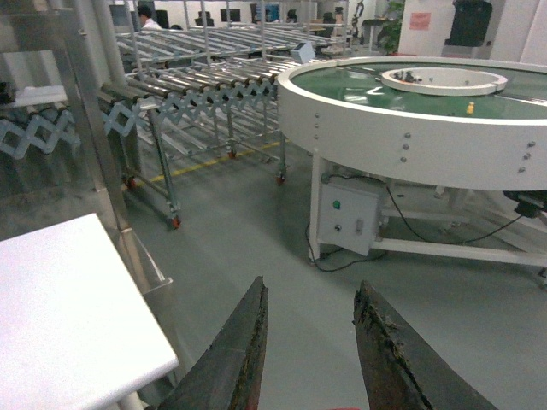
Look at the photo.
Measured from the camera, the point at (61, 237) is 0.692 m away.
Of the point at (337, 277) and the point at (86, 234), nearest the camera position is the point at (86, 234).
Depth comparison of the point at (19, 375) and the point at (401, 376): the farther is the point at (19, 375).
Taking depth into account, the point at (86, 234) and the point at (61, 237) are 0.047 m apart.
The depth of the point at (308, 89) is 1.695 m.
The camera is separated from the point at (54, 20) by 0.846 m.
